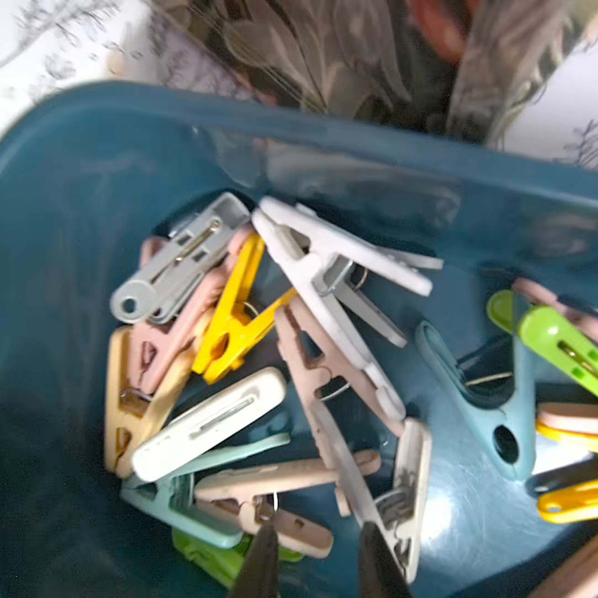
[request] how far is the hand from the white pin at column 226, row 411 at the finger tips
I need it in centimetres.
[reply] 5.5 centimetres in a straight line.
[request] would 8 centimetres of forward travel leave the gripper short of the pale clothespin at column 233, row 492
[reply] No
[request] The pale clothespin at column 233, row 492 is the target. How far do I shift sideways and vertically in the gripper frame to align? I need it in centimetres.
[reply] It's 3.1 centimetres left and 2.5 centimetres down.
